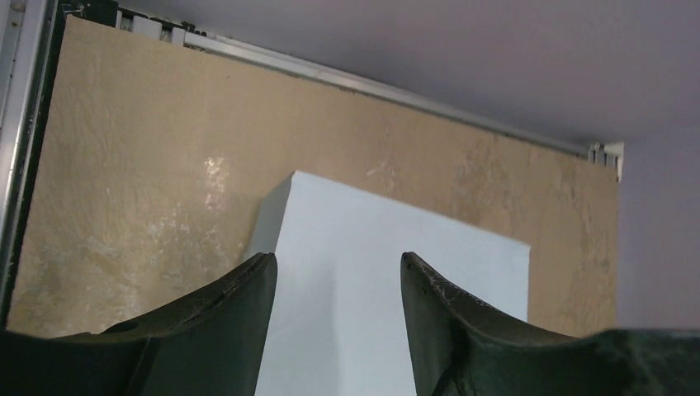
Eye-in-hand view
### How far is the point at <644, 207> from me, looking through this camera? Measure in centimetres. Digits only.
53.7

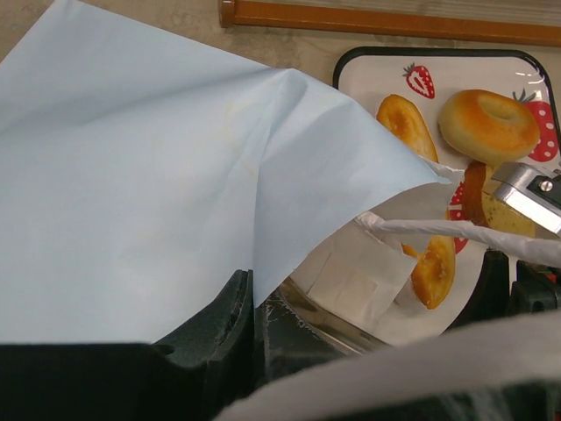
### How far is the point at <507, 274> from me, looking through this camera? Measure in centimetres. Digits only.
23.6

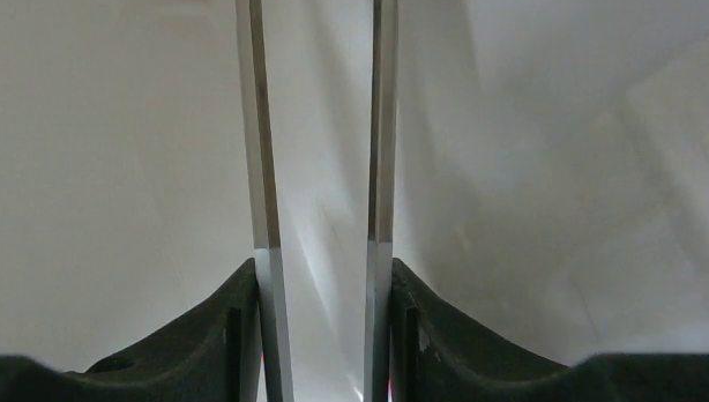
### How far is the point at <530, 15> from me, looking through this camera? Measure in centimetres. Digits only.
14.4

